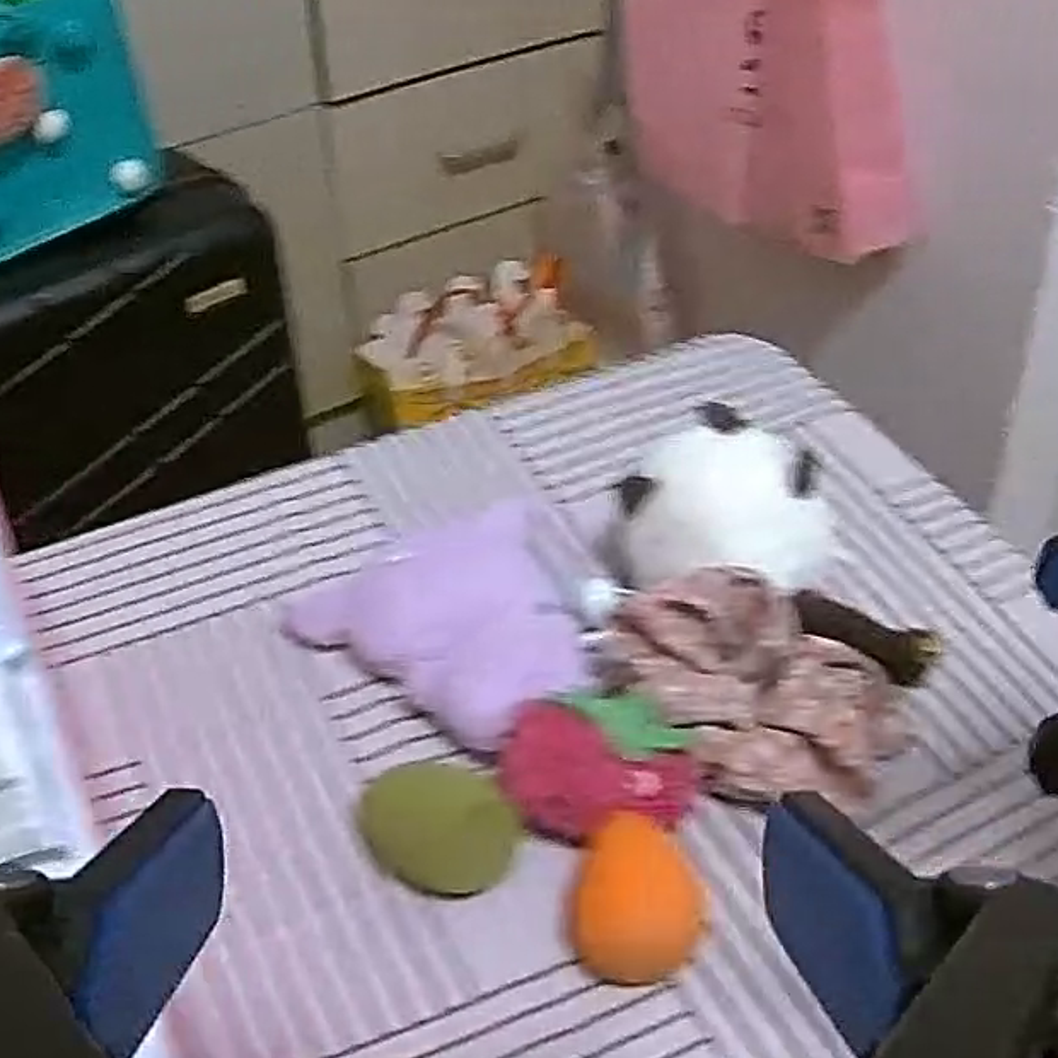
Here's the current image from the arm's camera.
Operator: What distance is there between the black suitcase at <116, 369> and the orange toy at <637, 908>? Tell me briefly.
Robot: Straight line: 0.800 meters.
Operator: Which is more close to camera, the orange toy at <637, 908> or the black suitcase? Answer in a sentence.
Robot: The orange toy sits closer.
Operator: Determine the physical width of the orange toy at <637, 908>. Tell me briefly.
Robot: About 0.040 meters.
